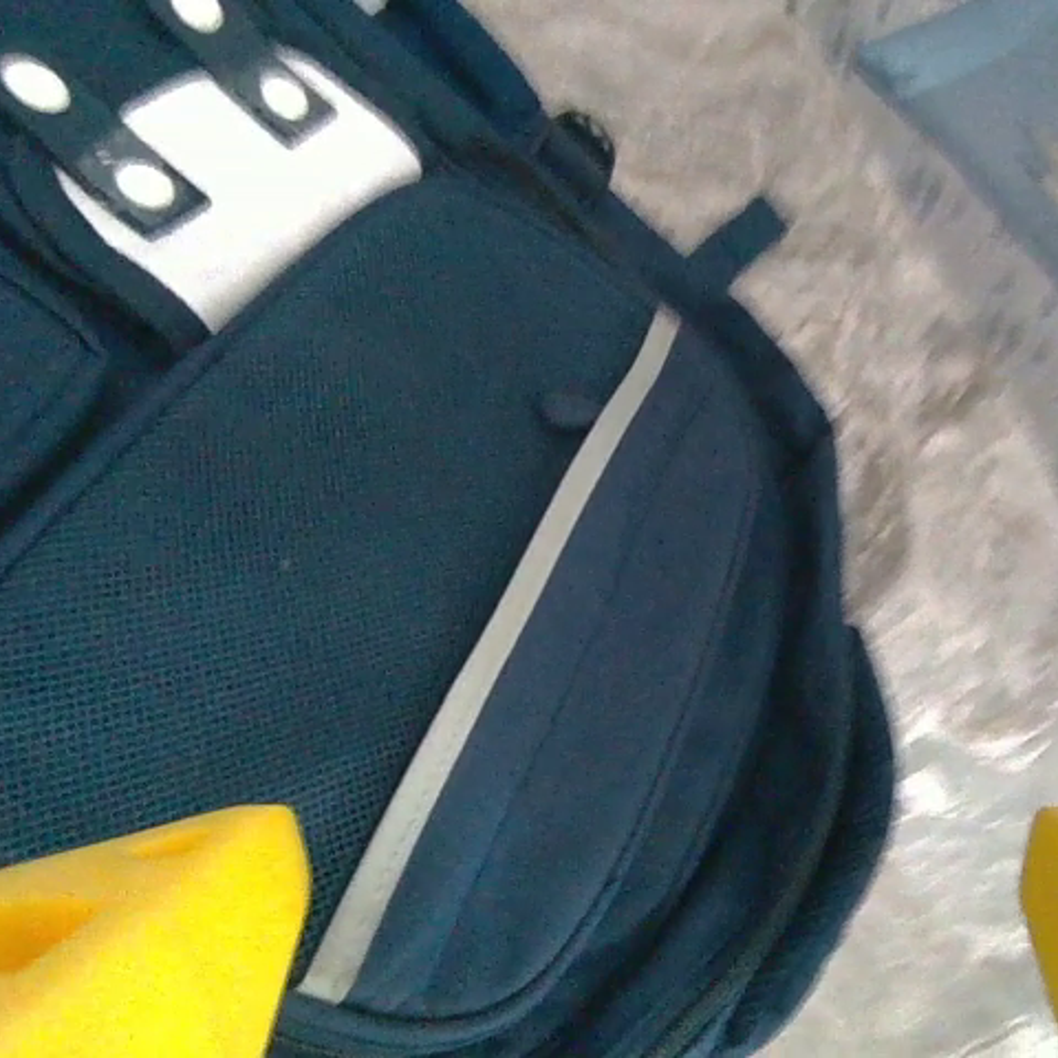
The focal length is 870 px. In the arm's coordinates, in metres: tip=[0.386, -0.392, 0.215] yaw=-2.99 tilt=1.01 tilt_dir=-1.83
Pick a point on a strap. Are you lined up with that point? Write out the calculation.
Strap: pixel (338, 964)
Spot straight below the gripper: (359, 894)
Error right in the image ≈ -0.003 m
Error up in the image ≈ -0.014 m
Image right, in the arm's axes = (cos(yaw), sin(yaw)) = (cos(-2.99), sin(-2.99)) = (-0.989, -0.151)
Image up, in the arm's axes = (-sin(yaw), cos(yaw)) = (0.151, -0.989)
Move = error right * image right + error up * image up = -0.003 * (-0.989, -0.151) + (-0.014) * (0.151, -0.989) = (0.001, 0.014) m
Target = tip + move = (0.386, -0.392) + (0.001, 0.014) = (0.387, -0.378) m
Distance to move = sqrt(0.001^2 + 0.014^2) = 0.014 m
Lined up (within 0.02 m)? 0.014 < 0.02, so yes
